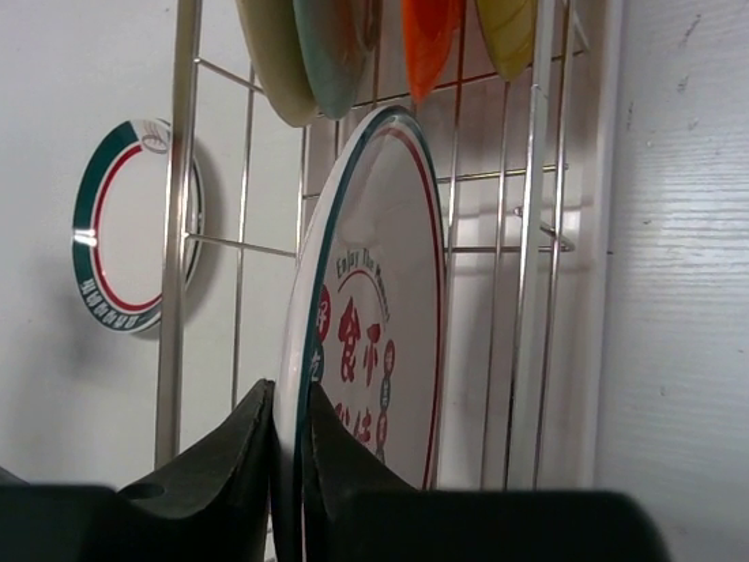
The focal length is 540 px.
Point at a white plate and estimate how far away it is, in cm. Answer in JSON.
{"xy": [117, 242], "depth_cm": 52.6}
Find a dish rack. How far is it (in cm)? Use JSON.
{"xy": [508, 218], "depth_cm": 29.4}
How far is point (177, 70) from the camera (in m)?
0.264
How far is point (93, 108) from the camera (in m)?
0.590
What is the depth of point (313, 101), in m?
0.278
